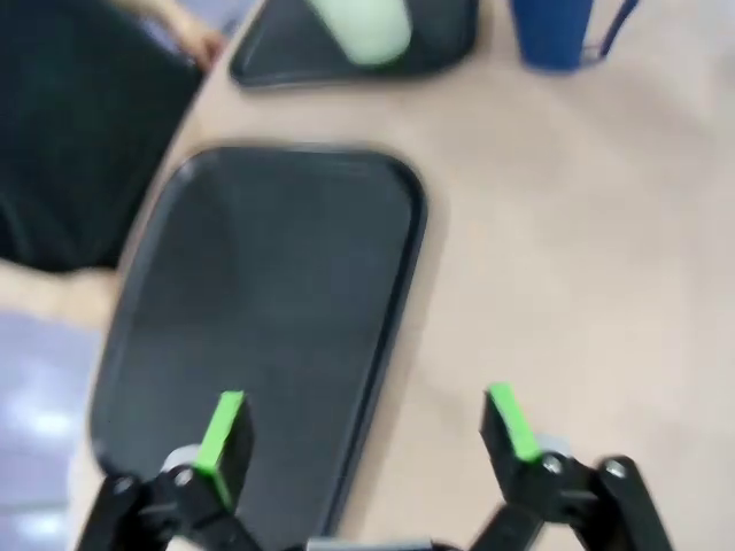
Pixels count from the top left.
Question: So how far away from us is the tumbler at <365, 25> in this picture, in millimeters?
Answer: around 300 mm

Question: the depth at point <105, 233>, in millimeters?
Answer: around 393 mm

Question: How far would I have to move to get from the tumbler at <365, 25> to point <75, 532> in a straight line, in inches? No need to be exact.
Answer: around 23 in

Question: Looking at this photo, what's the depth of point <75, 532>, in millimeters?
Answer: around 313 mm

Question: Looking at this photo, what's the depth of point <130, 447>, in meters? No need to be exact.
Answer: around 0.31 m

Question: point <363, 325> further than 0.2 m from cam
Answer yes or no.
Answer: yes

